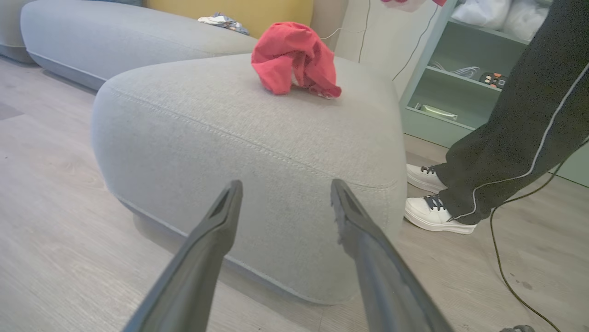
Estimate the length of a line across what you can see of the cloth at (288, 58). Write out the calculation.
Actual size ≈ 13.6 cm
Endpoints: (251, 55), (333, 62)
Size in pixels = √((333 - 251)² + (62 - 55)²) = 82 px
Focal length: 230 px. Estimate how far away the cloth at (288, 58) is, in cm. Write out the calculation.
Distance = focal length · actual size / size in pixels = 230 · 13.6 / 82 = 38.1 cm
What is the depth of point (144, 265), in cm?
46.1
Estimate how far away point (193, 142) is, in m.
0.314
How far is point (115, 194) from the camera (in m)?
0.441
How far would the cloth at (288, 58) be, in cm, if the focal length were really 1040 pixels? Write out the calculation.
Distance = focal length · actual size / size in pixels = 1040 · 13.6 / 82 = 172.5 cm
